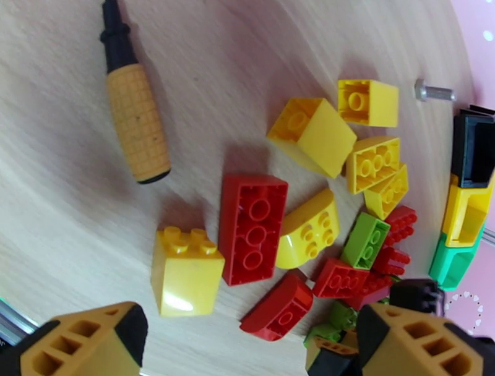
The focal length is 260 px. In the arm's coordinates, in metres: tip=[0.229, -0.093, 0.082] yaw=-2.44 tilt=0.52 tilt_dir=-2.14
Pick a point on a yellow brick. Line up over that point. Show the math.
Yellow brick: pixel (188, 261)
Spot straight below the gripper: (210, 263)
Error right in the image ≈ -0.011 m
Error up in the image ≈ 0.004 m
Image right, in the arm's axes = (cos(yaw), sin(yaw)) = (cos(-2.44), sin(-2.44)) = (-0.764, -0.645)
Image up, in the arm's axes = (-sin(yaw), cos(yaw)) = (0.645, -0.764)
Move = error right × image right + error up × image up = -0.011 × (-0.764, -0.645) + 0.004 × (0.645, -0.764) = (0.011, 0.004) m
New position = tip + move = (0.229, -0.093) + (0.011, 0.004) = (0.240, -0.089) m
Distance to move = √(0.011² + 0.004²) = 0.012 m
Already lined up (within 0.02 m)? 0.012 < 0.02, so yes
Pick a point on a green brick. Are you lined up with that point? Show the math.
Green brick: pixel (368, 234)
Spot straight below the gripper: (210, 263)
Error right in the image ≈ 0.143 m
Error up in the image ≈ -0.024 m (measured parallel to the ground, though from here the point appears above the landing spot)
Image right, in the arm's axes = (cos(yaw), sin(yaw)) = (cos(-2.44), sin(-2.44)) = (-0.764, -0.645)
Image up, in the arm's axes = (-sin(yaw), cos(yaw)) = (0.645, -0.764)
Move = error right × image right + error up × image up = 0.143 × (-0.764, -0.645) + (-0.024) × (0.645, -0.764) = (-0.125, -0.074) m
New position = tip + move = (0.229, -0.093) + (-0.125, -0.074) = (0.104, -0.167) m
Distance to move = √((-0.125)² + (-0.074)²) = 0.145 m
Lined up (within 0.02 m)? 0.145 ≥ 0.02, so no
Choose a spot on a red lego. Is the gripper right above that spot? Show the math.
Red lego: pixel (253, 198)
Spot straight below the gripper: (210, 263)
Error right in the image ≈ 0.030 m
Error up in the image ≈ 0.027 m
Image right, in the arm's axes = (cos(yaw), sin(yaw)) = (cos(-2.44), sin(-2.44)) = (-0.764, -0.645)
Image up, in the arm's axes = (-sin(yaw), cos(yaw)) = (0.645, -0.764)
Move = error right × image right + error up × image up = 0.030 × (-0.764, -0.645) + 0.027 × (0.645, -0.764) = (-0.006, -0.040) m
New position = tip + move = (0.229, -0.093) + (-0.006, -0.040) = (0.223, -0.133) m
Distance to move = √((-0.006)² + (-0.040)²) = 0.040 m
Lined up (within 0.02 m)? 0.040 ≥ 0.02, so no
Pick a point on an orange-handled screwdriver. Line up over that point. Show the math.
Orange-handled screwdriver: pixel (135, 111)
Spot straight below the gripper: (210, 263)
Error right in the image ≈ -0.028 m
Error up in the image ≈ 0.076 m
Image right, in the arm's axes = (cos(yaw), sin(yaw)) = (cos(-2.44), sin(-2.44)) = (-0.764, -0.645)
Image up, in the arm's axes = (-sin(yaw), cos(yaw)) = (0.645, -0.764)
Move = error right × image right + error up × image up = -0.028 × (-0.764, -0.645) + 0.076 × (0.645, -0.764) = (0.070, -0.040) m
New position = tip + move = (0.229, -0.093) + (0.070, -0.040) = (0.299, -0.133) m
Distance to move = √(0.070² + (-0.040)²) = 0.081 m
Already lined up (within 0.02 m)? 0.081 ≥ 0.02, so no
